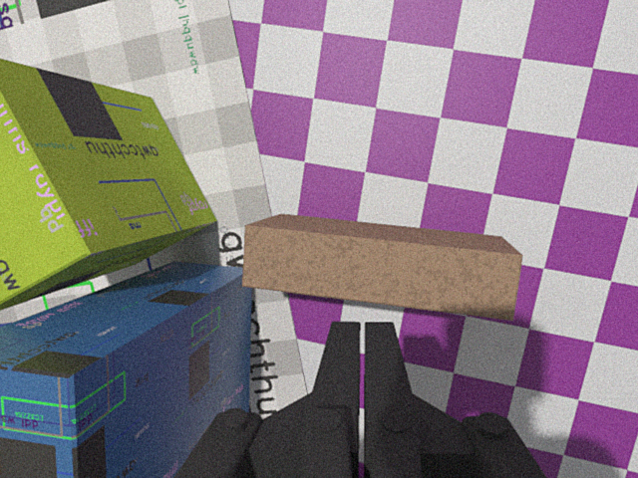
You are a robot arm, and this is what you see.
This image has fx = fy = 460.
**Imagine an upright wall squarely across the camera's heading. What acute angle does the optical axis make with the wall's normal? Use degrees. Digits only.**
74

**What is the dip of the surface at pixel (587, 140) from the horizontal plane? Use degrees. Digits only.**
0

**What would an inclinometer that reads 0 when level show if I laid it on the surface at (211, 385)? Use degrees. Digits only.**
90

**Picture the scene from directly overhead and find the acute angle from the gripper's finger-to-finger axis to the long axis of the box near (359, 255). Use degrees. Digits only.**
5

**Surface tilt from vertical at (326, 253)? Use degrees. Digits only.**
90

